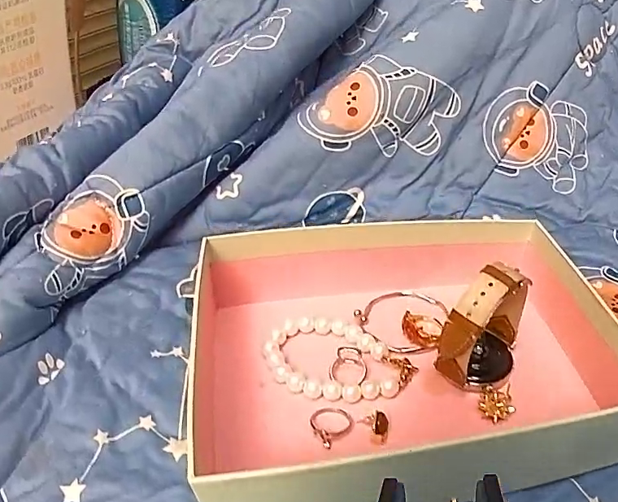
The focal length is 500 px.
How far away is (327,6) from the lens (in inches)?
14.43

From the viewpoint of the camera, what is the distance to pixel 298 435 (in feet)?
0.706

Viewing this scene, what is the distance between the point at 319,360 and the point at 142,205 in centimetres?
15.3

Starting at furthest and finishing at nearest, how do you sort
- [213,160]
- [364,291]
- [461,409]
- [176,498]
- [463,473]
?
1. [213,160]
2. [364,291]
3. [461,409]
4. [176,498]
5. [463,473]

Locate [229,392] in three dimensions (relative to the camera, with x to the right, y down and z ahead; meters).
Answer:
(-0.041, 0.067, 0.237)

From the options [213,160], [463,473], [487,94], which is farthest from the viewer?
[487,94]

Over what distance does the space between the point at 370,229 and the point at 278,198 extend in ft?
0.334

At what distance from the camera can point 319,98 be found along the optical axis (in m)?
0.360

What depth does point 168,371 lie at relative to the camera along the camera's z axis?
0.246m

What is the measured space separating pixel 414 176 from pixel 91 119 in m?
0.250

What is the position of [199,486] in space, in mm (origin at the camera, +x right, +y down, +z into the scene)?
(-39, 73, 147)

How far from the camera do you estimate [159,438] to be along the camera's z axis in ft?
0.693

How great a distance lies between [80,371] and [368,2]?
351 mm

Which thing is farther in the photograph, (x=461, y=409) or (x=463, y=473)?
(x=461, y=409)

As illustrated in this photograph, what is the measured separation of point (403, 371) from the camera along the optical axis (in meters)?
0.239

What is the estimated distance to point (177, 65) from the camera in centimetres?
40.7

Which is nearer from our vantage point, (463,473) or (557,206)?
(463,473)

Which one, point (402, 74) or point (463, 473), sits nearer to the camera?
point (463, 473)

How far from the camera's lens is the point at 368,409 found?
226mm

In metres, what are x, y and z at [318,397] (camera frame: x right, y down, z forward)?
(0.003, 0.069, 0.232)

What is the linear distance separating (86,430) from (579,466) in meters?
0.230

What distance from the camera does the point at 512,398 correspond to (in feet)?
0.746

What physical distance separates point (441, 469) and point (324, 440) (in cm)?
6.6
